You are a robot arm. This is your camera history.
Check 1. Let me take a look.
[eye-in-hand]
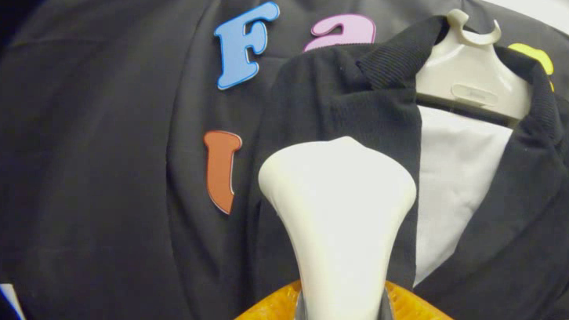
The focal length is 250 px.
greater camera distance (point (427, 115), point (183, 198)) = point (183, 198)
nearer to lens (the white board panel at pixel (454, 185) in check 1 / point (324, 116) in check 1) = the white board panel at pixel (454, 185) in check 1
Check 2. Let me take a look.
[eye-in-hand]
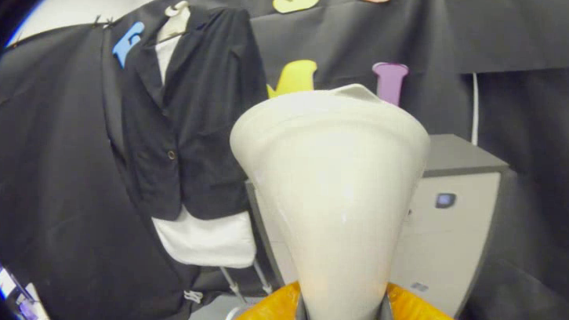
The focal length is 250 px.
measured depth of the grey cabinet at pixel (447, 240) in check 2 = 44.6 centimetres
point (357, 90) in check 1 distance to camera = 20.4 centimetres
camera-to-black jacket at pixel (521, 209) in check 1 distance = 13.0 centimetres
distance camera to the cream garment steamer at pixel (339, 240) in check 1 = 11.9 centimetres
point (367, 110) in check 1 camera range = 19.2 centimetres
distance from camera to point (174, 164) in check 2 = 60.1 centimetres
